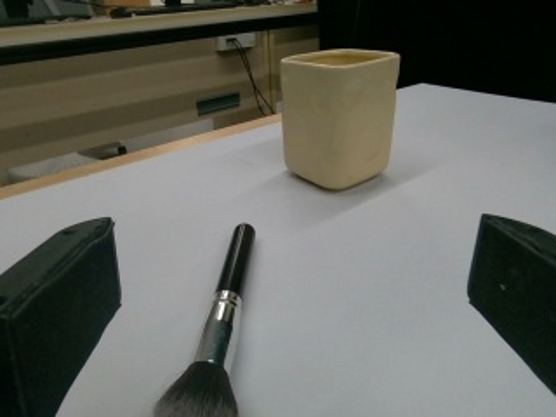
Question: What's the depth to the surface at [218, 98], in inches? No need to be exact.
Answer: around 64 in

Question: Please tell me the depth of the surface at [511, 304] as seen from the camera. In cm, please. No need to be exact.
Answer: around 9 cm

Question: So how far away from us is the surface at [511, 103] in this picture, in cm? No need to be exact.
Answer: around 57 cm

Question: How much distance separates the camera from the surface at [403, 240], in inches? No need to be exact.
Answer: around 11 in

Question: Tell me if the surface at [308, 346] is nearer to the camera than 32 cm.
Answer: yes

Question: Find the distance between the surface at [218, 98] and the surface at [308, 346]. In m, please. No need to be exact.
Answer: around 1.54 m

